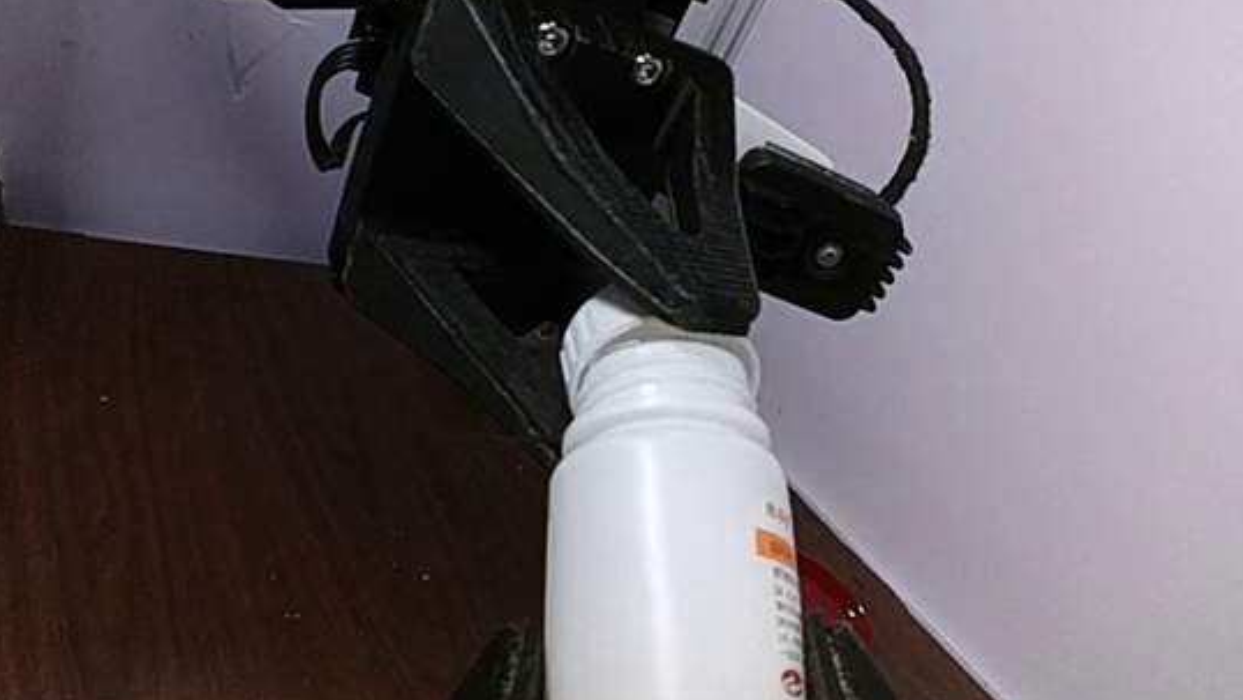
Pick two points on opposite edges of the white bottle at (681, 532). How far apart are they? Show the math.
Actual span ≈ 3.0 cm
Edge pixels: (551, 531), (792, 534)
Span in the image = √((792 − 551)² + (534 − 531)²) = 241 px
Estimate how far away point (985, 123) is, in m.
0.69
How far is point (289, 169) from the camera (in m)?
0.70
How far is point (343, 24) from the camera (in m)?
0.66
